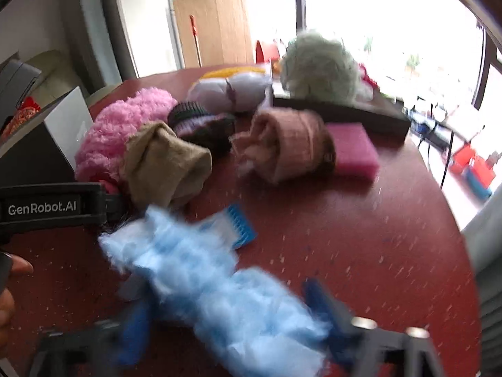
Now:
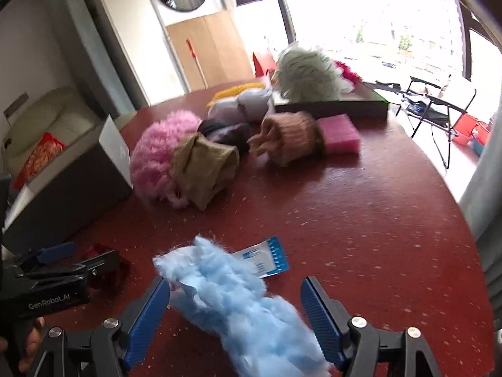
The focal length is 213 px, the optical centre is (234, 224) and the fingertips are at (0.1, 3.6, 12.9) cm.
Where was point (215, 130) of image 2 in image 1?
[190, 118]
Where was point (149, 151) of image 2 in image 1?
[98, 138]
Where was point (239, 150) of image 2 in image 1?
[214, 155]
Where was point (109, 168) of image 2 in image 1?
[55, 154]
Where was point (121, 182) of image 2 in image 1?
[69, 173]
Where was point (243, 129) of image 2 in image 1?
[227, 122]
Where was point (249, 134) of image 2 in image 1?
[233, 130]
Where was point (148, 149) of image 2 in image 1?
[97, 136]
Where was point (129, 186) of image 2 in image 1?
[75, 180]
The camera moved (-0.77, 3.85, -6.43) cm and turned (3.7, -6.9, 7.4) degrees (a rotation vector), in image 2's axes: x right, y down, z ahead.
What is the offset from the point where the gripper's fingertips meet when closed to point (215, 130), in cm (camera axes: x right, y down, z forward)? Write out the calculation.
Same point in image 1: (190, 118)
Lens distortion: large, but it has little effect on this depth
With the camera's turn undone = (190, 118) rotated by (-3.7, 6.9, -7.4) degrees = (205, 141)
Parallax in y = 141 - 130 = 11 px
Pixels from centre = 141 - 224 = -83 px
Depth = (focal length · move down - pixels from centre · move ahead) / parallax = (213 · 3.85 - (-83) · (-6.43)) / 11 = (820.05 - 533.69) / 11 = 286.36 / 11 = 26.0 cm
Right of the camera ≈ -2.4 cm
Down from the camera ≈ -12.4 cm
Offset = (right, down, depth) - fingertips = (-2.4, -12.4, 26.0) - (0.1, 3.6, 12.9) = (-2.5, -16.0, 13.1) cm
If I closed now, would that point be between the fingertips? no
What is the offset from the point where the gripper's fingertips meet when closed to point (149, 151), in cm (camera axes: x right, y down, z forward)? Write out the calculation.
Same point in image 1: (98, 138)
Lens distortion: too large to triangulate
Estimated depth ≈ 23.5 cm
Right of the camera ≈ -10.3 cm
Down from the camera ≈ -9.0 cm
Offset = (right, down, depth) - fingertips = (-10.3, -9.0, 23.5) - (0.1, 3.6, 12.9) = (-10.4, -12.6, 10.6) cm
If I closed now, would that point be between the fingertips? no
